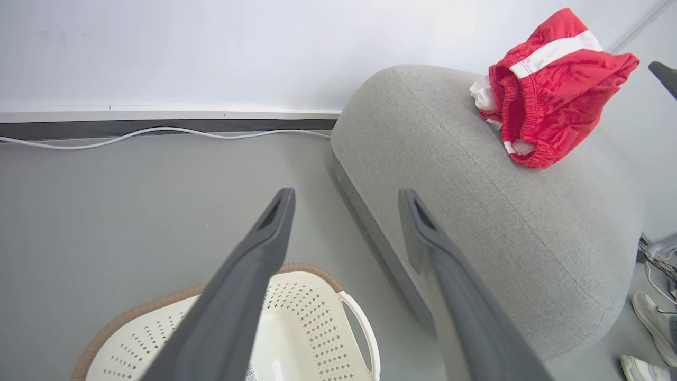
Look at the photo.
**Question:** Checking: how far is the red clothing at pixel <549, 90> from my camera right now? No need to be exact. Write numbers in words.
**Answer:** three hundred twenty-one millimetres

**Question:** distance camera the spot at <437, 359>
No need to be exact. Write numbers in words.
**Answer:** four hundred fifty-four millimetres

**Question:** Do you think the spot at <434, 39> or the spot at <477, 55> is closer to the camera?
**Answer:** the spot at <434, 39>

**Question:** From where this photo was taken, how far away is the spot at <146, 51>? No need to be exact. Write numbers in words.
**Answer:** three hundred seventy-three millimetres

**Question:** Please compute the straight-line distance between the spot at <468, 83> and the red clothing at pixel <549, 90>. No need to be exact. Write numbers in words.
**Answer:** one hundred fifty-one millimetres

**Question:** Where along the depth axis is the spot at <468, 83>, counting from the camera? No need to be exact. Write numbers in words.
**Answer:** four hundred fifty-four millimetres

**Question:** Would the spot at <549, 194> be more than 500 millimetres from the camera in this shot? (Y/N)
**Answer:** N

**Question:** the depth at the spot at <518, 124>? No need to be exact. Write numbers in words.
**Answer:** three hundred sixty-two millimetres

